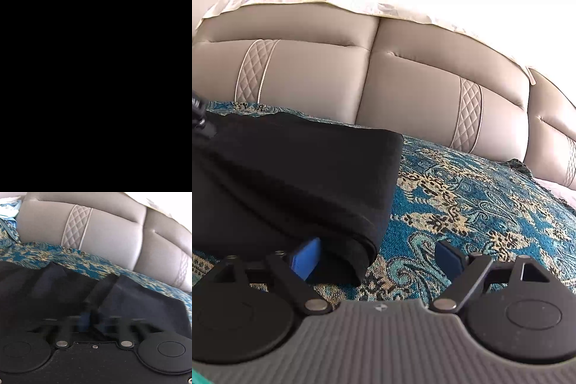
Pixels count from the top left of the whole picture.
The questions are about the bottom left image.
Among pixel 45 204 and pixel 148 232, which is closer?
pixel 45 204

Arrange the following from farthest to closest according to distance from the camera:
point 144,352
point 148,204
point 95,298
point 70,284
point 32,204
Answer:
1. point 148,204
2. point 32,204
3. point 70,284
4. point 95,298
5. point 144,352

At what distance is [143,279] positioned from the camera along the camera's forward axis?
397 mm

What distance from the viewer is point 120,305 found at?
18.1cm

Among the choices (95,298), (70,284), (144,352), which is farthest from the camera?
(70,284)

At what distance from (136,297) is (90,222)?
0.375 m

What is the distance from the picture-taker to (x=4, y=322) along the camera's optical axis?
4.20 inches

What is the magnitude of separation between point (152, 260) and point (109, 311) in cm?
47.0

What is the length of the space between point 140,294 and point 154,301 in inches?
1.48

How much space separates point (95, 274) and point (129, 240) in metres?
0.303

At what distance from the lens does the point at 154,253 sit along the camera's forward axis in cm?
49.8

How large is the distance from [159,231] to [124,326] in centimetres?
63.4

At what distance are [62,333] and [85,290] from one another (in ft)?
0.412

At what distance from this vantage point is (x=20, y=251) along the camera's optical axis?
30.0cm

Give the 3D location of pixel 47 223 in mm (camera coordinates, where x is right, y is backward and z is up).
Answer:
(-213, -390, 282)

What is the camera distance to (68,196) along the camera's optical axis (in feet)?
1.244

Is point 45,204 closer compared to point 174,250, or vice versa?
point 45,204

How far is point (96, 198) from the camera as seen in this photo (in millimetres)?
396

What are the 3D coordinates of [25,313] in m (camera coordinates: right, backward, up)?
(-0.099, -0.128, -0.037)

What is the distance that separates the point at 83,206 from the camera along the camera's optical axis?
0.403 metres

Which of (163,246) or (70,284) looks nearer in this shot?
(70,284)

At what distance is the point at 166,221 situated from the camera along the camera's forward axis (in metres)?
0.462

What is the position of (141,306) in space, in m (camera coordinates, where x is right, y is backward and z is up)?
(0.085, -0.192, -0.035)
